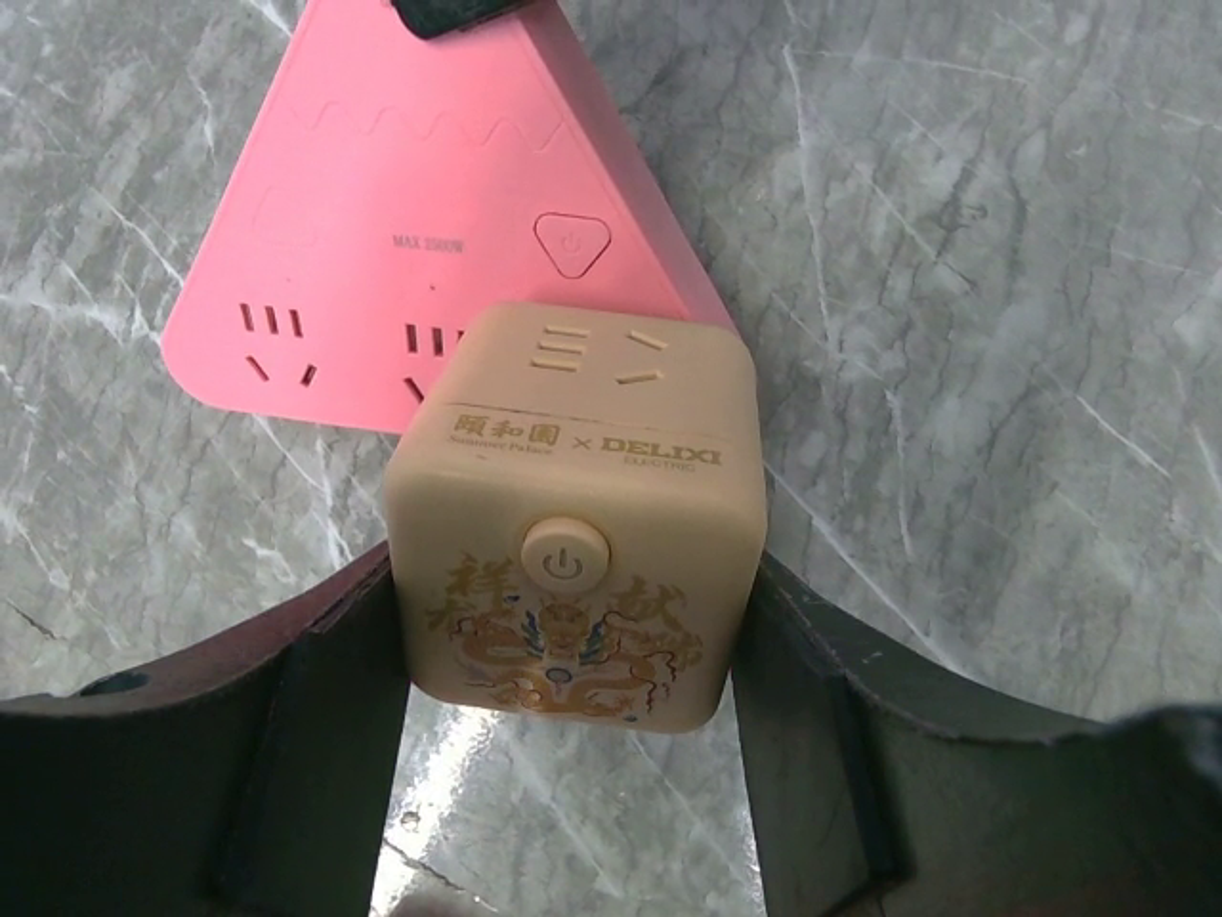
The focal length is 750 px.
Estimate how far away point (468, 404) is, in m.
0.116
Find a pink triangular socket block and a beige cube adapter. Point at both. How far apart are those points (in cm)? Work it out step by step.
Pink triangular socket block: pixel (422, 182), depth ≈ 15.4 cm
Beige cube adapter: pixel (579, 505), depth ≈ 10.5 cm
Offset in the image plane ≈ 7.3 cm
Depth offset = 15.4 - 10.5 = 4.9 cm
Distance = √(offset in the image plane² + depth offset²) = √(7.3² + 4.9²) = 8.8 cm
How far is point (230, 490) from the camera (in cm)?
21.9
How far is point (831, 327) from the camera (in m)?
0.209
